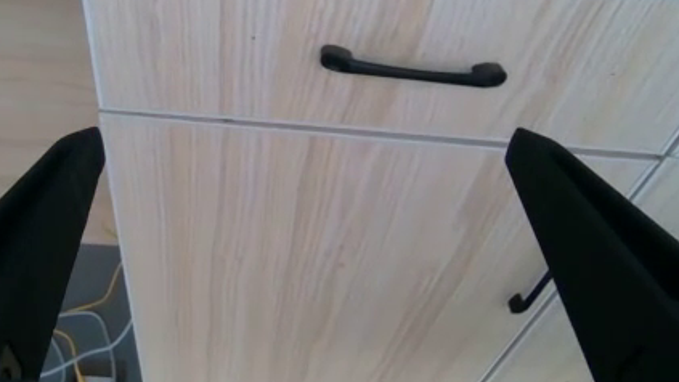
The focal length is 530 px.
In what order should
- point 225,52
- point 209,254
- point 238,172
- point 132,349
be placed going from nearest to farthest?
1. point 225,52
2. point 238,172
3. point 209,254
4. point 132,349

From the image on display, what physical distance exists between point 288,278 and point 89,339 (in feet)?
2.604

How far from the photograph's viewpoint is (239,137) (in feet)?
1.241

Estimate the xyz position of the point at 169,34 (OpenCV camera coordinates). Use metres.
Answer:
(-0.103, -0.095, 0.313)

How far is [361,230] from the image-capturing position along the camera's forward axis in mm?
467

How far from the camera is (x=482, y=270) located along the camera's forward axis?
52.2cm

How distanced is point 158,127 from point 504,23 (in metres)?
0.233

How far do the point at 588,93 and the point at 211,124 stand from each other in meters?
0.250

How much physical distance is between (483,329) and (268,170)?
329mm

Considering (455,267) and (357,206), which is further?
(455,267)

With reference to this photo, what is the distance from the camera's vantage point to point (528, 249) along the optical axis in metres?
0.501

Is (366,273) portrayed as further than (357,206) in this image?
Yes

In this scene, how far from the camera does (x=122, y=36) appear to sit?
0.311 m

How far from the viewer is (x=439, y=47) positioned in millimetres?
336

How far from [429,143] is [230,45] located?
15.8 centimetres

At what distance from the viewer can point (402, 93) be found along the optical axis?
360 millimetres

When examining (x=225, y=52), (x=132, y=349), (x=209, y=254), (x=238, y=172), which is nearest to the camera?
(x=225, y=52)

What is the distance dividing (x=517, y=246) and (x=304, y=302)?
0.207 metres

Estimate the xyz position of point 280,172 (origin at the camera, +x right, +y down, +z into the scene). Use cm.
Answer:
(-4.6, -1.4, 40.8)

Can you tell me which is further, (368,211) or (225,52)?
(368,211)

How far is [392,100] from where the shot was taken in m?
0.364

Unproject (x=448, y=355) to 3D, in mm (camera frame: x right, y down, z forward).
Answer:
(121, 187, 648)

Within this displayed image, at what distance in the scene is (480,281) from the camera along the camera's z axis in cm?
53.6
